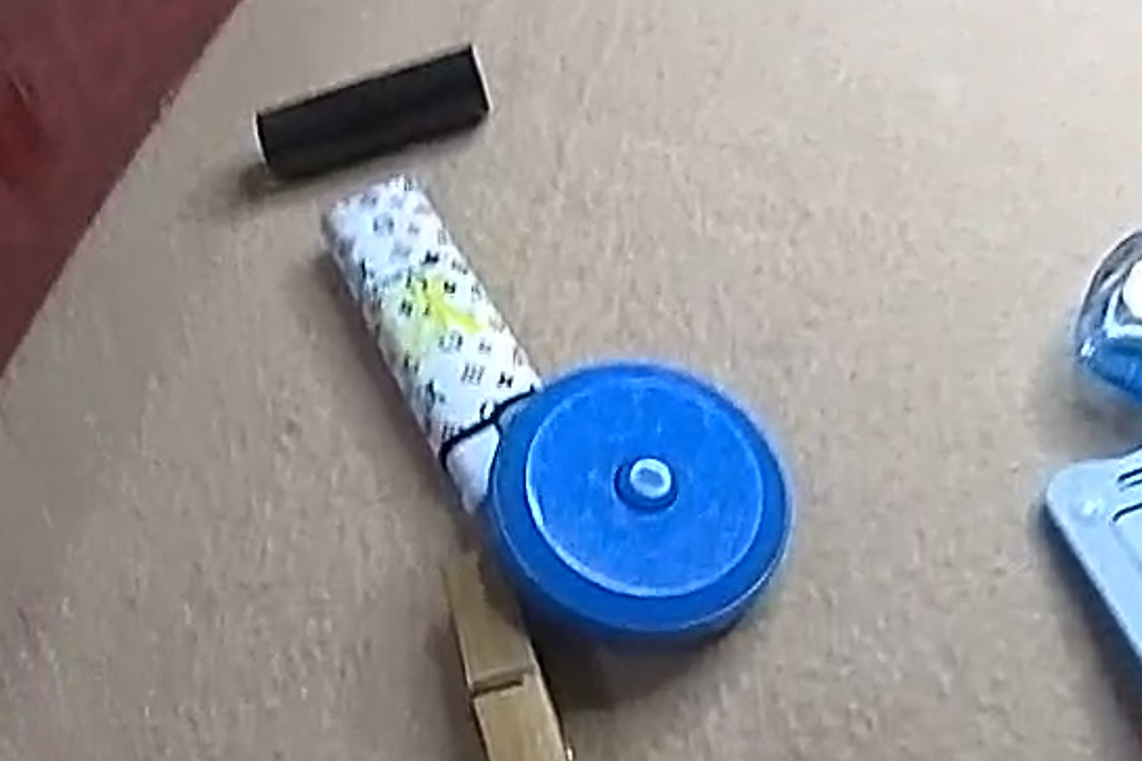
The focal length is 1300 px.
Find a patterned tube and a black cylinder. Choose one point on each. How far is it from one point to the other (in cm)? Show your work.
Patterned tube: at (426, 338), depth: about 24.3 cm
Black cylinder: at (369, 112), depth: about 27.9 cm
Offset across the image: about 5.8 cm
Depth offset = 27.9 - 24.3 = 3.6 cm
Straight-line distance = sqrt(offset across the image^2 + depth offset^2) = sqrt(5.8^2 + 3.6^2) = 6.8 cm
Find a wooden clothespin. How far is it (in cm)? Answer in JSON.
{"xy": [526, 757], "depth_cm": 19.6}
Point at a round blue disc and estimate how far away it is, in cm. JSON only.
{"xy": [635, 506], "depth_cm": 21.1}
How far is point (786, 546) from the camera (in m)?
0.223
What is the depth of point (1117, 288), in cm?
22.8
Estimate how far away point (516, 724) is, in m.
0.200
